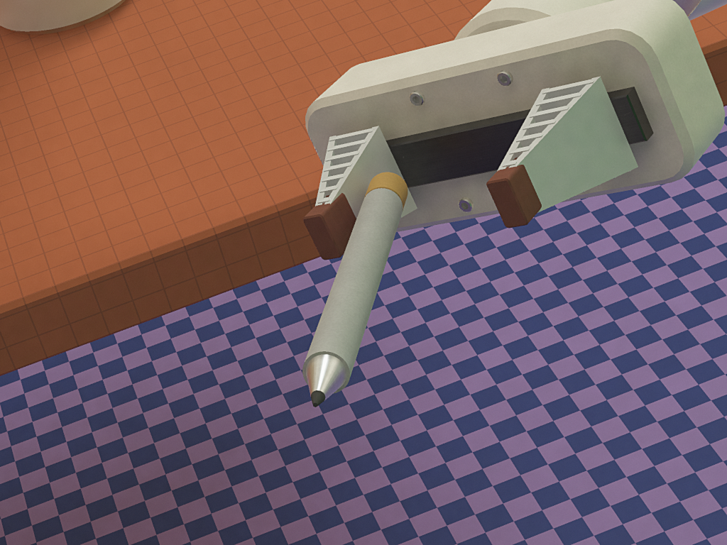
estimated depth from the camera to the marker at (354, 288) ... 1.8 ft
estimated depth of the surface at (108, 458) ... 6.9 ft
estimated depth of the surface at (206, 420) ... 6.9 ft
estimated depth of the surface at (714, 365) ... 6.5 ft
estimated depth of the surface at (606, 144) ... 2.0 ft
